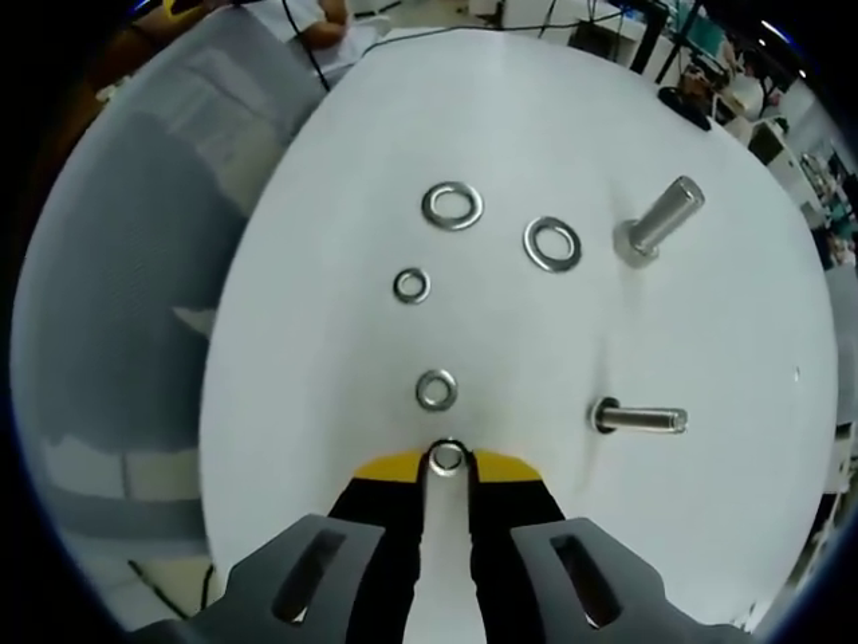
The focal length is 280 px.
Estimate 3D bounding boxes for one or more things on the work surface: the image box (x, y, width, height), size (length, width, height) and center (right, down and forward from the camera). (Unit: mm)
- silver metal bolt: [590, 397, 98, 38]; [18, 14, 58]; [85, 40, 93] mm

